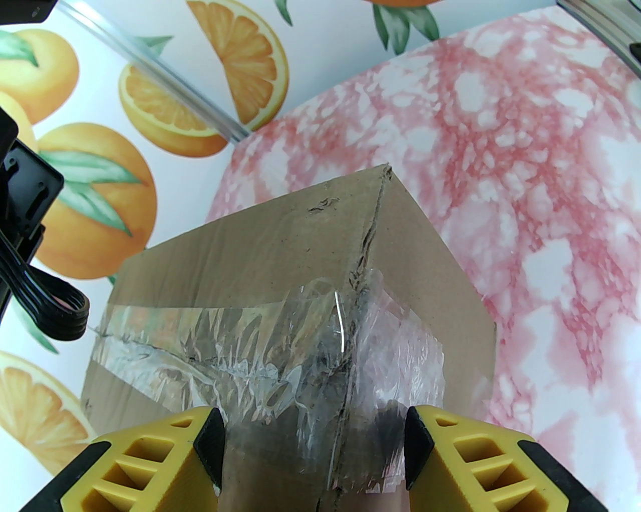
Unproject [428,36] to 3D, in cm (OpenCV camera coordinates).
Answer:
(19.9, -37.8, 45.3)

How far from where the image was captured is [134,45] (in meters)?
0.500

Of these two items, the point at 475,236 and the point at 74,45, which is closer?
the point at 475,236

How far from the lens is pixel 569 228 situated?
191 mm

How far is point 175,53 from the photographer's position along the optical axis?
1.764 ft

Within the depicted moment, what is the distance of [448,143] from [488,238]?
125mm

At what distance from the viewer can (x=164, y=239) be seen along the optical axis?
544 millimetres

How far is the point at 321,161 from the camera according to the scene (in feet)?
1.439

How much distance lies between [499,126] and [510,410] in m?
0.256

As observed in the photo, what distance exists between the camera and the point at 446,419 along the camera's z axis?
0.254 feet

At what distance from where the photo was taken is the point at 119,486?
0.152 ft

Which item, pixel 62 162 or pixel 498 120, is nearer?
pixel 498 120

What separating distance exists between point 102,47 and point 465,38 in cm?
66.2

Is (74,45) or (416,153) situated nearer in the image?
(416,153)

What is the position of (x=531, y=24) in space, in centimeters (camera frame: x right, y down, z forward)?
(31.2, -33.1, 29.8)

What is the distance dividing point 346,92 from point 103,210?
1.423 ft

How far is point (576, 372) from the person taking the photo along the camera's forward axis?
0.148 m
